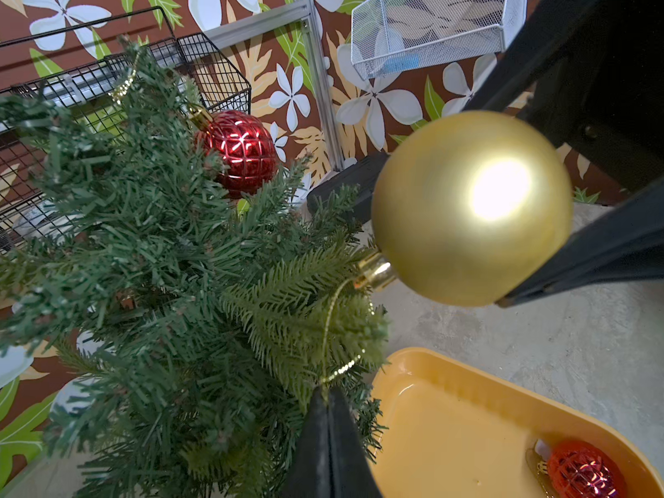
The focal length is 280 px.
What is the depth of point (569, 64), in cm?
9.7
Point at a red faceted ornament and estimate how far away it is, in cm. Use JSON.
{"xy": [242, 148], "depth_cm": 17.2}
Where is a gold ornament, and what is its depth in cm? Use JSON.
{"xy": [469, 206], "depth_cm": 7.3}
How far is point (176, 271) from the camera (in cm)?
15.2
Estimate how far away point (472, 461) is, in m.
0.30
